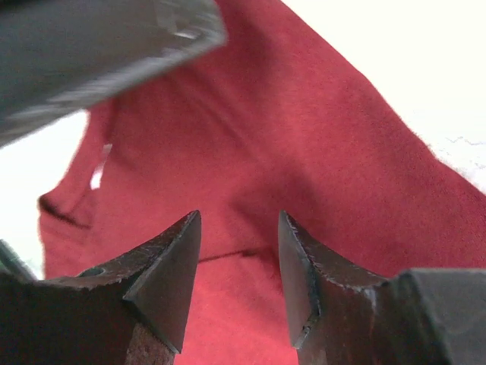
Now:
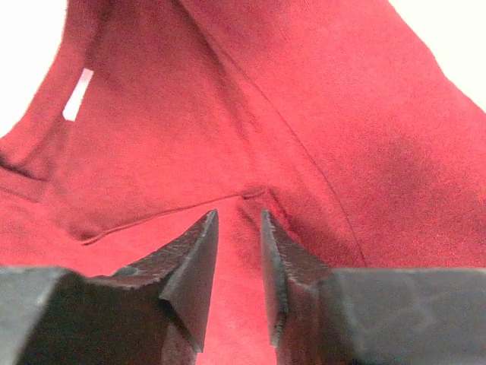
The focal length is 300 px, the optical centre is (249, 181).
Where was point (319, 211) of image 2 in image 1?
hidden
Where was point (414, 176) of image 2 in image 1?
[416, 238]
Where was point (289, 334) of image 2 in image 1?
on the gripper
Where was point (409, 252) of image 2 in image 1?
hidden
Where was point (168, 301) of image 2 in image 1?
on the gripper
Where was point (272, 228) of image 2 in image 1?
on the gripper
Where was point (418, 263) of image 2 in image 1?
hidden
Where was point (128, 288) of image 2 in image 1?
on the gripper
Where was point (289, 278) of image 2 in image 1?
on the gripper
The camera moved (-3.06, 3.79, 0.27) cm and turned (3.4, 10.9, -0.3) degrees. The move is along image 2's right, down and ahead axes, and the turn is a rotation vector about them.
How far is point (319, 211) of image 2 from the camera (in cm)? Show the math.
In image 1: hidden, so can't triangulate
Estimated depth ≈ 16.4 cm
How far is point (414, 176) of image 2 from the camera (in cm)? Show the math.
In image 1: (416, 238)
Lens distortion: small
Without the rotation = (416, 238) rotated by (-3.4, -10.9, 0.3) degrees = (349, 252)
Disparity in y = 252 − 176 = 76 px
Pixels from centre = 252 − 181 = 71 px
Depth = (focal length × move down − pixels from centre × move ahead) / disparity = (300 × 3.79 − 71 × 0.27) / 76 = (1137 − 19.17) / 76 = 1117.83 / 76 = 14.7 cm
